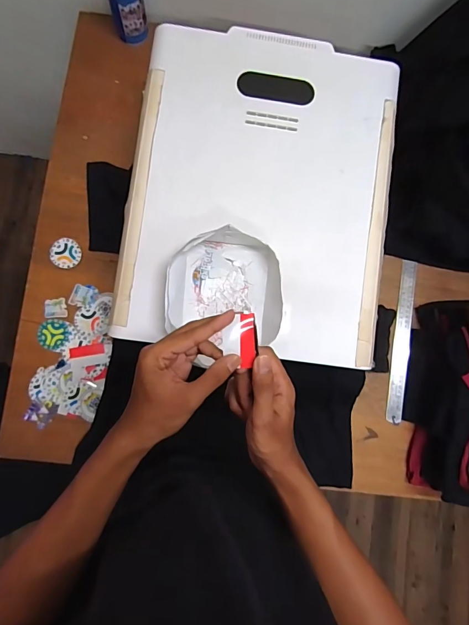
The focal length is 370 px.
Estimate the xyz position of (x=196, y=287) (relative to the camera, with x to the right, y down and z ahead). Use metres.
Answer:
(-0.056, -0.037, 0.544)

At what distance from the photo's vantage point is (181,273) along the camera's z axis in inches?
20.86

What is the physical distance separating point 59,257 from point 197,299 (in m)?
0.329

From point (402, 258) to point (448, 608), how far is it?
154.4 centimetres

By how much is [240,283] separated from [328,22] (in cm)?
57.8

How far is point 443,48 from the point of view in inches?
23.63

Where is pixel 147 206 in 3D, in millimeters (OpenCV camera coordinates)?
(-132, -161, 560)

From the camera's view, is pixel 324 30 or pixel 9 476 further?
pixel 9 476

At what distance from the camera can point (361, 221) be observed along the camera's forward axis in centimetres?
57.5

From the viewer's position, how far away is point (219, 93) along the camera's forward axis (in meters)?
0.580

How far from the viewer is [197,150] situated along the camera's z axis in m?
0.575

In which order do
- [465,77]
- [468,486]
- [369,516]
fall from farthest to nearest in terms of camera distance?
[369,516] > [468,486] > [465,77]

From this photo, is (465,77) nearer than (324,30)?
Yes

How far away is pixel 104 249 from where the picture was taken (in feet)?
2.335

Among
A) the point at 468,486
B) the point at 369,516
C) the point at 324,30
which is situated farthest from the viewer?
the point at 369,516

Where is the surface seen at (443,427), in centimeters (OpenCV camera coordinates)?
(36.6, 20.2, 65.2)

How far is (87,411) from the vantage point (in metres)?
0.673

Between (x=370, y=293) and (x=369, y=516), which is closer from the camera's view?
(x=370, y=293)

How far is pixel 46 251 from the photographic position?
2.290 feet

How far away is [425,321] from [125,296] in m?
0.561

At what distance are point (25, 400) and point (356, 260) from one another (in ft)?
2.051

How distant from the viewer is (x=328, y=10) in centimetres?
71.2

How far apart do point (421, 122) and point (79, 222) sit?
0.640m
